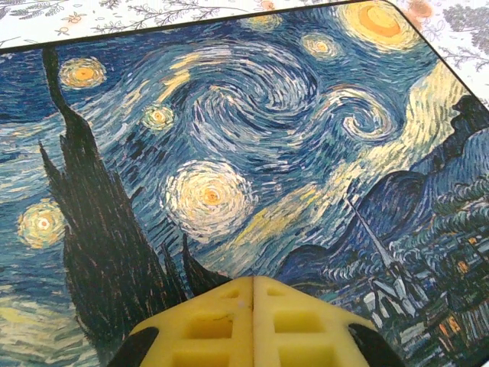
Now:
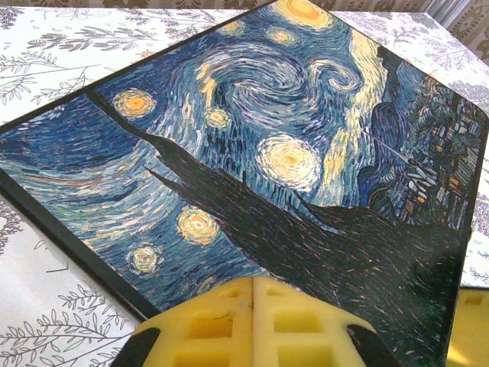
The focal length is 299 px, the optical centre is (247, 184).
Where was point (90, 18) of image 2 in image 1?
out of view
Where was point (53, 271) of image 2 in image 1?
out of view
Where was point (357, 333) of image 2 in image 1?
on the gripper
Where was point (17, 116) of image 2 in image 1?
out of view
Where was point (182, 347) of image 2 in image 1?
on the gripper
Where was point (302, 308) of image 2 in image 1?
on the gripper
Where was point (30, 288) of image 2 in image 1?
out of view
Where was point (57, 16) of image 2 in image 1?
out of view
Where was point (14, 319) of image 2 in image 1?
out of view
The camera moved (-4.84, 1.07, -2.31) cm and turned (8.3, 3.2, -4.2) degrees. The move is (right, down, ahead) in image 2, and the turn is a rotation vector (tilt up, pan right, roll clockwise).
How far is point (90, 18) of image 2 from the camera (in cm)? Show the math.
Same point in image 1: out of view, so can't triangulate
Estimated depth ≈ 28.6 cm
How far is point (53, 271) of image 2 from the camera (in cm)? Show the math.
Same point in image 1: out of view, so can't triangulate
Estimated depth ≈ 16.3 cm
